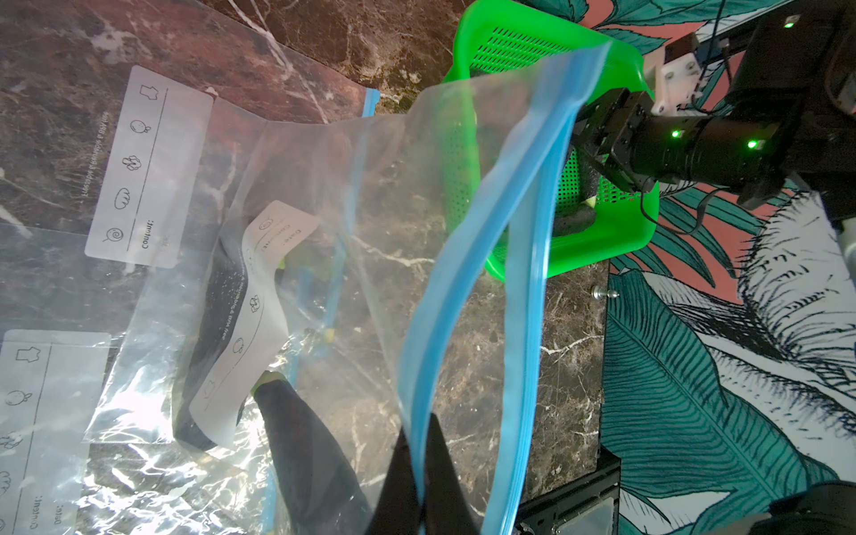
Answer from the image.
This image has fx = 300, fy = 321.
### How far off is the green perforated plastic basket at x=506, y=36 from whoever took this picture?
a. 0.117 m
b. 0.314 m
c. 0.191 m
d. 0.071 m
b

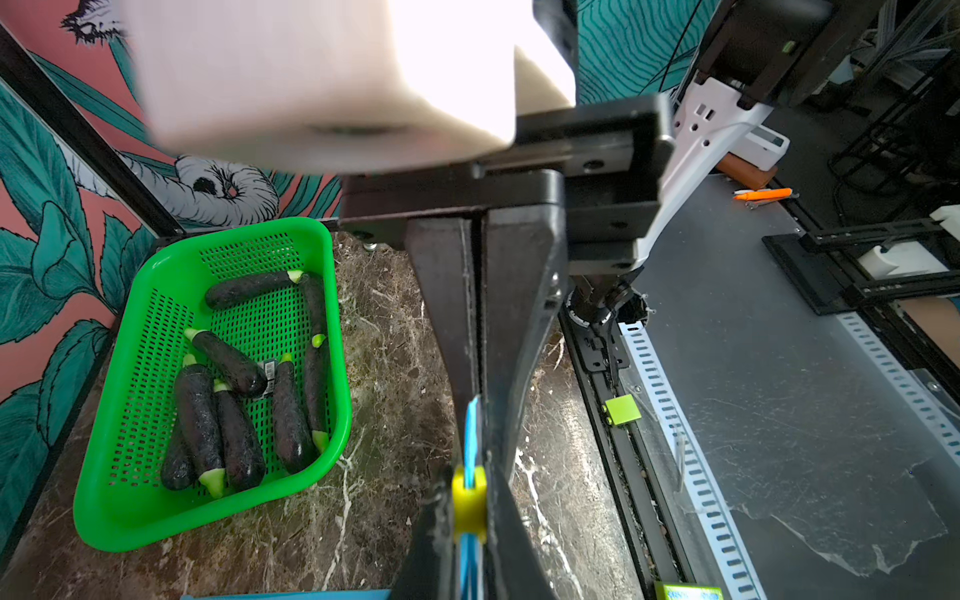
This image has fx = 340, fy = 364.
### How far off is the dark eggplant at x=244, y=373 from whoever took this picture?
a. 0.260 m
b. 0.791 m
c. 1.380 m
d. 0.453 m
d

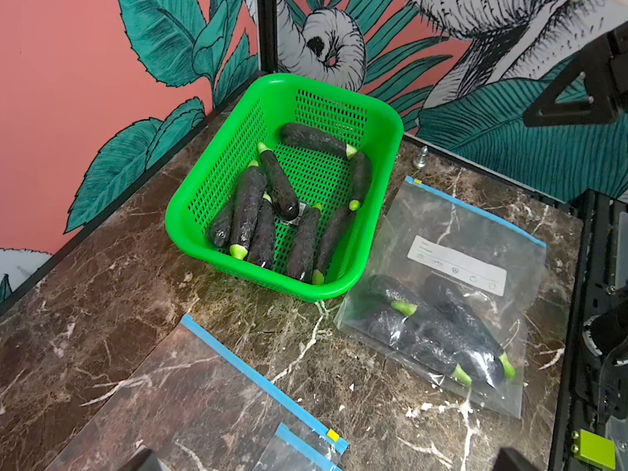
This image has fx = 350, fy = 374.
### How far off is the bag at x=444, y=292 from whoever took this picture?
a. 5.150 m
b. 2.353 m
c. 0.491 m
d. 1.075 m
c

